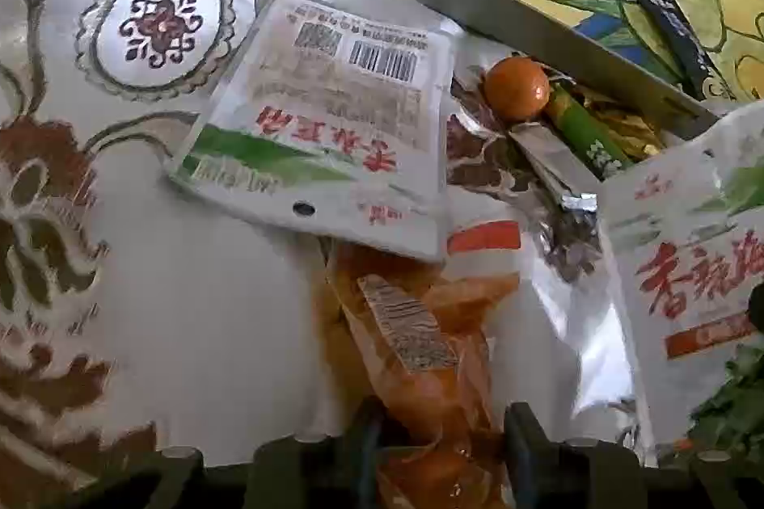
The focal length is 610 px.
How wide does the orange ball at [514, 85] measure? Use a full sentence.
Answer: In reality, the orange ball at [514, 85] is 34 mm wide.
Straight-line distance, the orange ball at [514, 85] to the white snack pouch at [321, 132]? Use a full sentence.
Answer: As the crow flies, the orange ball at [514, 85] to the white snack pouch at [321, 132] is 119 mm.
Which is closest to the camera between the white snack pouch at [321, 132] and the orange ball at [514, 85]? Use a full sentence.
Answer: In the depth comparison of the white snack pouch at [321, 132] and the orange ball at [514, 85], the closer one is the white snack pouch.
